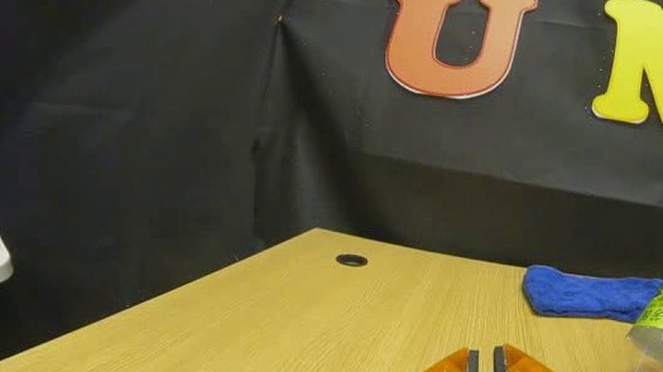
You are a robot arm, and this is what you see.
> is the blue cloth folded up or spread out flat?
it's folded up into a small bundle.
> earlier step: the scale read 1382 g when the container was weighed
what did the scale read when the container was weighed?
1382 g
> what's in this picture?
a light wooden table with a folded blue cloth and part of a green-labelled item on the right, orange gripper tips at the bottom, and big colourful letters on a black backdrop.
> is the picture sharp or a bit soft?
a bit soft
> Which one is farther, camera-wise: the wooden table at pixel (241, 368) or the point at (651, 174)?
the point at (651, 174)
